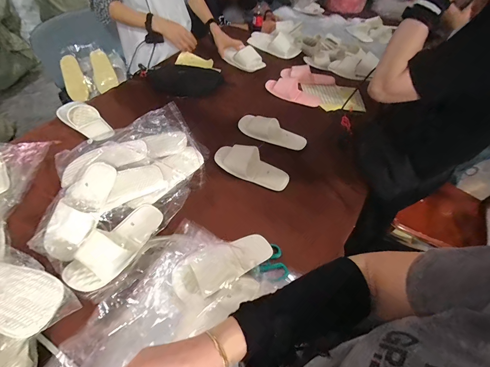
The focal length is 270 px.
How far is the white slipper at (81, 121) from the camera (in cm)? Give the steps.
Opposite edges: (63, 105), (112, 135)
Real size parallel to the image plane ≈ 18.4 cm
Size in pixels = √((112 − 63)² + (135 − 105)²) = 57 px
Depth = focal length × real size / size in pixels = 270 × 18.4 / 57 = 87.2 cm
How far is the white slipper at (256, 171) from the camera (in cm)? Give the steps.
Opposite edges: (216, 151), (289, 180)
Real size parallel to the image plane ≈ 23.3 cm
Size in pixels = √((289 − 216)² + (180 − 151)²) = 79 px
Depth = focal length × real size / size in pixels = 270 × 23.3 / 79 = 79.6 cm
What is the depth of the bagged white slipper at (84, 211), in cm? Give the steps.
Opposite edges: (102, 162), (54, 258)
Real size parallel to the image plane ≈ 25.2 cm
Size in pixels = √((102 − 54)² + (258 − 162)²) = 107 px
Depth = focal length × real size / size in pixels = 270 × 25.2 / 107 = 63.6 cm
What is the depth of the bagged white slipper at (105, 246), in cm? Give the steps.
Opposite edges: (146, 203), (75, 290)
Real size parallel to the image plane ≈ 25.5 cm
Size in pixels = √((146 − 75)² + (290 − 203)²) = 112 px
Depth = focal length × real size / size in pixels = 270 × 25.5 / 112 = 61.5 cm
